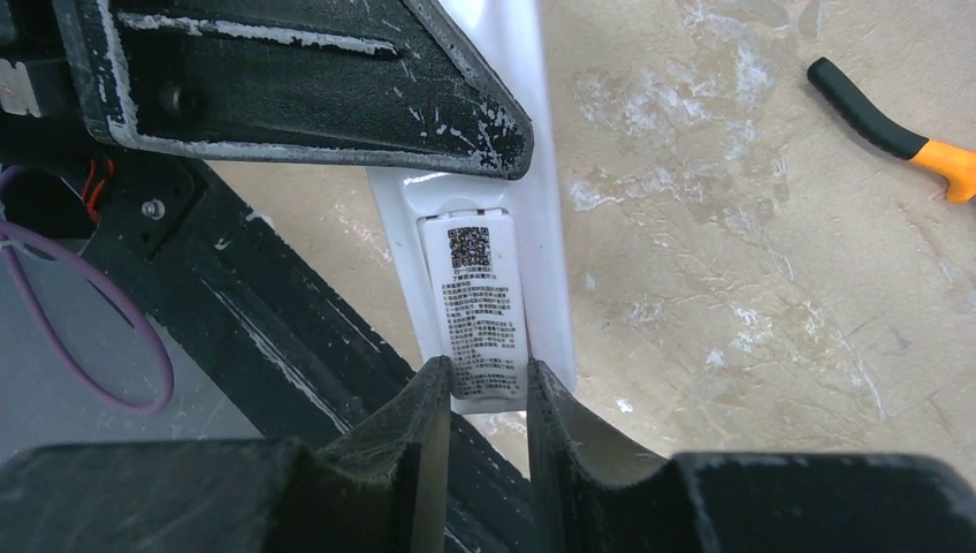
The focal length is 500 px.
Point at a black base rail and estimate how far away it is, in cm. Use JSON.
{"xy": [288, 334], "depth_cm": 31.8}
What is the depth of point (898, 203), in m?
0.237
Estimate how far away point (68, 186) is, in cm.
34.6
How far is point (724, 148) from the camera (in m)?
0.252
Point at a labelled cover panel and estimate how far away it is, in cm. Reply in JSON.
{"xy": [481, 305], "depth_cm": 13.6}
